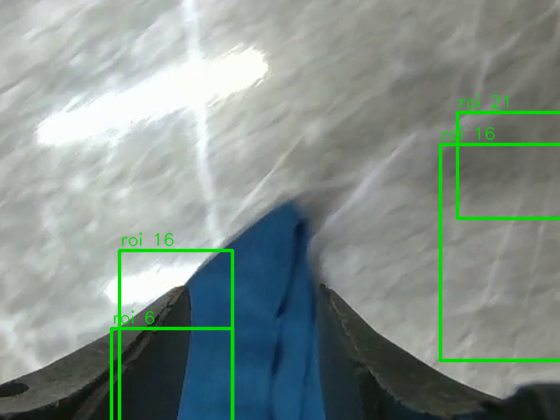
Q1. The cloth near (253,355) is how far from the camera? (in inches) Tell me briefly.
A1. Roughly 8.2 inches from the viewpoint.

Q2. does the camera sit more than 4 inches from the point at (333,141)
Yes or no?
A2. Yes.

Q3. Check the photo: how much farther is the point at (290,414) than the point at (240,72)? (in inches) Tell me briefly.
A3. Just about 1.4 inches.

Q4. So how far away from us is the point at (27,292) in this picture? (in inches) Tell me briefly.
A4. It's about 9.1 inches away.

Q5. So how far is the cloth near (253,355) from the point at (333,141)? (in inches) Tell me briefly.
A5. approx 3.7 inches

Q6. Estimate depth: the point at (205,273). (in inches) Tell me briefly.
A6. Approximately 8.1 inches.

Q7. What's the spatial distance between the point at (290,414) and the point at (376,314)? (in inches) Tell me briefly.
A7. Somewhere around 2.4 inches.

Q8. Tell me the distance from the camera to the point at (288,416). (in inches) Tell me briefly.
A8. Roughly 8.5 inches from the viewpoint.

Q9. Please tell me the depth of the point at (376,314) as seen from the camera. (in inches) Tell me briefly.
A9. It's roughly 8.0 inches from the lens.

